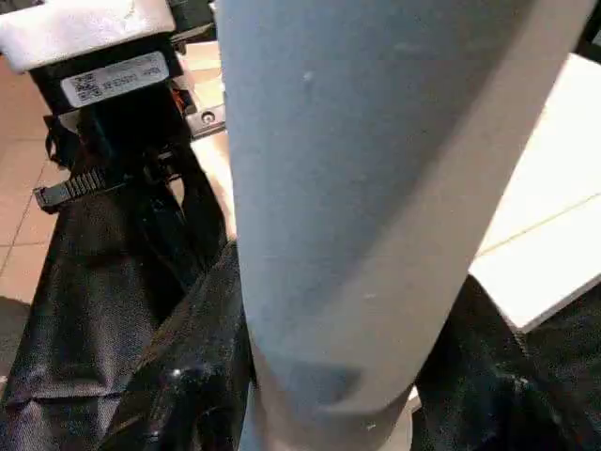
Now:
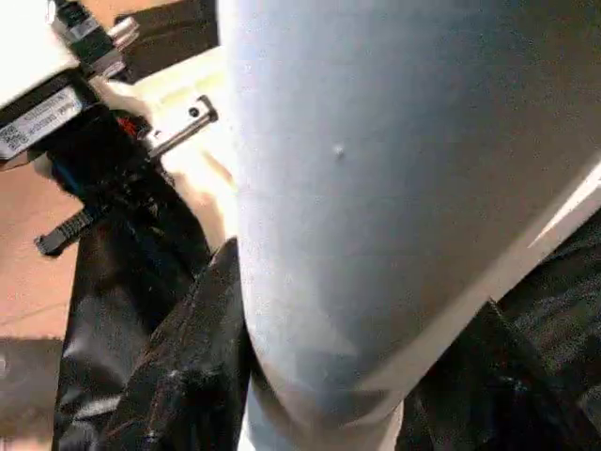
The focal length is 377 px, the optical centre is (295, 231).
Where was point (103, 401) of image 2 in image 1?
[70, 383]
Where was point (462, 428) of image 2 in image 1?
on the gripper
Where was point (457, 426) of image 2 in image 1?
on the gripper
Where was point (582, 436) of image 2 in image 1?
on the gripper
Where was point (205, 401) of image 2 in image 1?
on the gripper
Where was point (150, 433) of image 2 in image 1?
on the gripper
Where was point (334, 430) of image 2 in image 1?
out of view
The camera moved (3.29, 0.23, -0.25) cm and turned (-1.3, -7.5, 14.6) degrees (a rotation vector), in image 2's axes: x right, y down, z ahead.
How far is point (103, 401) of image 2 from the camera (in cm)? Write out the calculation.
Same point in image 1: (70, 383)
Lens distortion: small
Corrected for the turn = (70, 383) rotated by (1.3, 7.5, -14.6) degrees = (174, 407)
Disparity in x = 174 - 103 = 71 px
Pixels from centre = 174 - 295 = -121 px
Depth = (focal length * move right - pixels from centre * move ahead) / disparity = (377 * 3.29 - (-121) * (-0.25)) / 71 = (1240.33 - 30.25) / 71 = 1210.08 / 71 = 17.0 cm
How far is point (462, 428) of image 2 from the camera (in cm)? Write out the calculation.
Same point in image 1: it moves with the camera, so can't triangulate
Depth ≈ 7.2 cm
